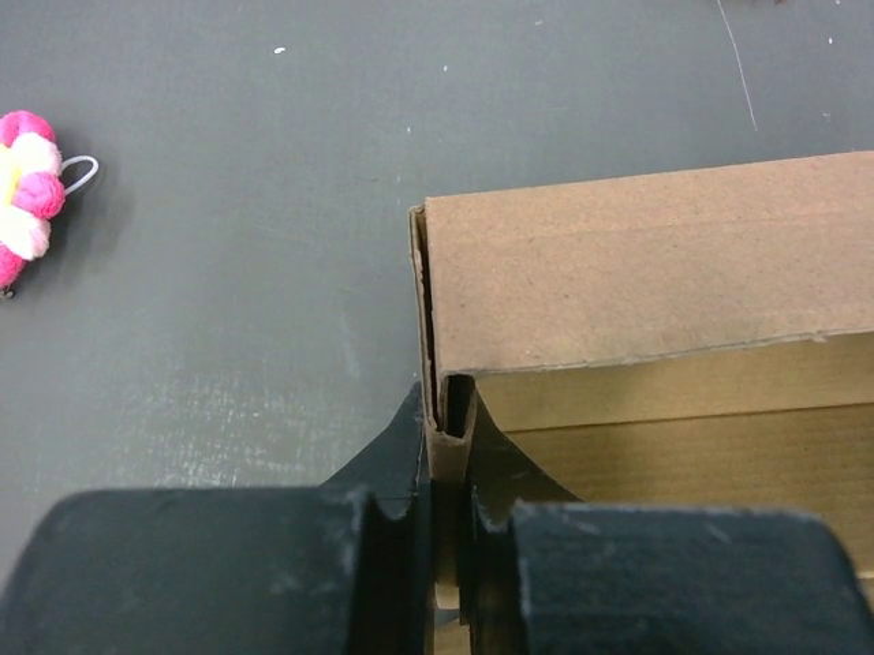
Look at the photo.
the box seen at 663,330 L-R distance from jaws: Right 1.2 inches.
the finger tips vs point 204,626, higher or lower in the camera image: Higher.
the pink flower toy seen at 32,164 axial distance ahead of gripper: 2.7 inches.
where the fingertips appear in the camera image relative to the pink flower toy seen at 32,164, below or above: Below.
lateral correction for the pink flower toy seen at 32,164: Left.
